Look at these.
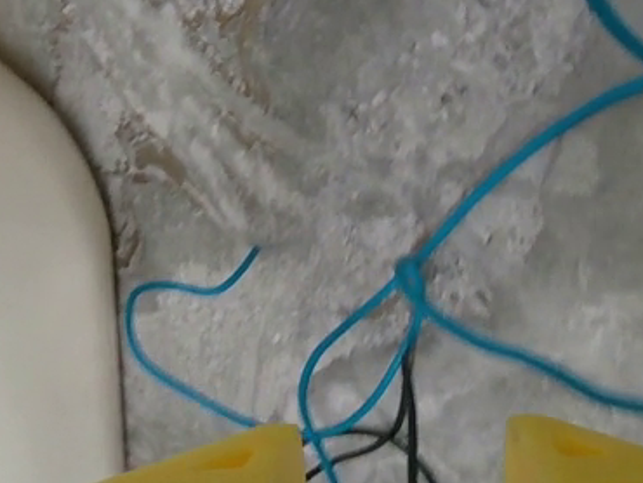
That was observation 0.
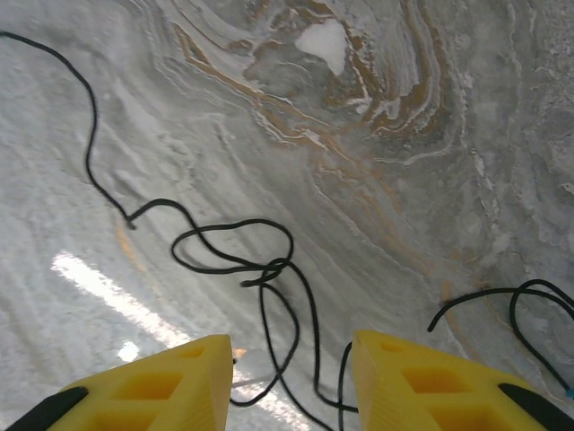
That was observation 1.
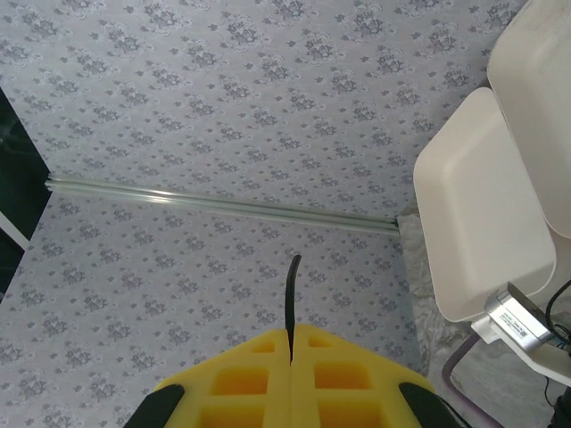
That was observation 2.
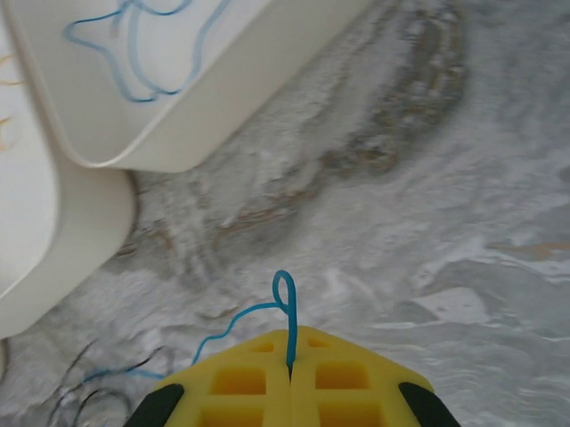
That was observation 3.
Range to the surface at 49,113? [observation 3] 25.5 cm.
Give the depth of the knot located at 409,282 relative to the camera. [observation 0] Estimated at 13.9 cm.
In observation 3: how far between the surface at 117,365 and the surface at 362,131 About 28.6 cm apart.
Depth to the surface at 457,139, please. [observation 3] Roughly 19.5 cm.
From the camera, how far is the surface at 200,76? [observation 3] That's 18.2 cm.
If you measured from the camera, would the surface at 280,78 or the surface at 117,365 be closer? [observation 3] The surface at 280,78.
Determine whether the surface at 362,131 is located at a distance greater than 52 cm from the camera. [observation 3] nope
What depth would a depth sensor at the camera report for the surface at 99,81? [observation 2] That's 65.1 cm.
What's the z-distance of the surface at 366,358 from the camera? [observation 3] Estimated at 7.2 cm.
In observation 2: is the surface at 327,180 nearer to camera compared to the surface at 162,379 nope
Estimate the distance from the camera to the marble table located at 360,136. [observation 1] Close to 13.8 cm.
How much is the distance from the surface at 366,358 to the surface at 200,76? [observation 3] I get 16.3 cm.
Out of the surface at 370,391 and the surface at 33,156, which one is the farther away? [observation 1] I'd go with the surface at 33,156.
